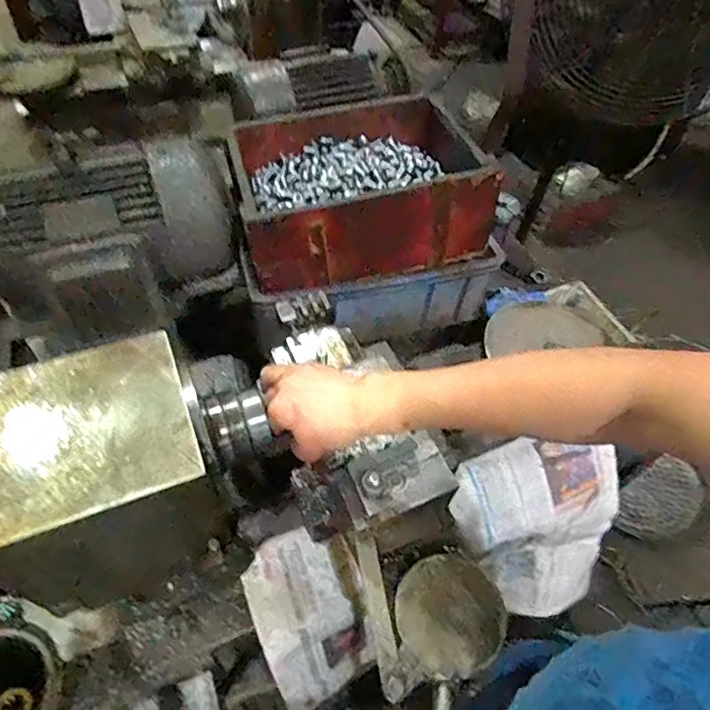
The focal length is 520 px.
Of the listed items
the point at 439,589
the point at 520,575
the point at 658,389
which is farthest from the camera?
the point at 520,575

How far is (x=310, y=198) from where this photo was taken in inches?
30.26

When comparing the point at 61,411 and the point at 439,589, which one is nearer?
the point at 61,411

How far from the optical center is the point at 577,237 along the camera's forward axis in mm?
2422

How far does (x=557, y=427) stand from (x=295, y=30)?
137.1 cm

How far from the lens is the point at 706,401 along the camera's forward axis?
32.1 centimetres

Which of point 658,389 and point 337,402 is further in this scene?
point 337,402

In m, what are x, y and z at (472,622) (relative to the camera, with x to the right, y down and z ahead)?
(0.106, 0.242, 0.469)

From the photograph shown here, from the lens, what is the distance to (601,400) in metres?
0.354

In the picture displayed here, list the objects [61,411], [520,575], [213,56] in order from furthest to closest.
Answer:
[213,56] > [520,575] > [61,411]

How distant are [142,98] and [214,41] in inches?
9.43

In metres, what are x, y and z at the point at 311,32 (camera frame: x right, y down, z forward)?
(-0.114, -0.843, 1.354)

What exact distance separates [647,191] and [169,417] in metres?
2.522

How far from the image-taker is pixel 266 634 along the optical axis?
62.6cm

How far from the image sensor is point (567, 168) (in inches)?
83.47

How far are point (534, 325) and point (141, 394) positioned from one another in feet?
1.701

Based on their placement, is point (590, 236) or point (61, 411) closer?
point (61, 411)

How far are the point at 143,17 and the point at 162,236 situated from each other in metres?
0.774

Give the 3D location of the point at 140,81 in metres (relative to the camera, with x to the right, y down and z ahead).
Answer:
(-0.467, -0.596, 1.128)

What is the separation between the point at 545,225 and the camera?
2.340 m

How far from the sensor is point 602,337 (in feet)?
2.357

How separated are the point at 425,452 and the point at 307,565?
0.229 metres

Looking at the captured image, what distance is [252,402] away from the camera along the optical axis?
50.2 centimetres
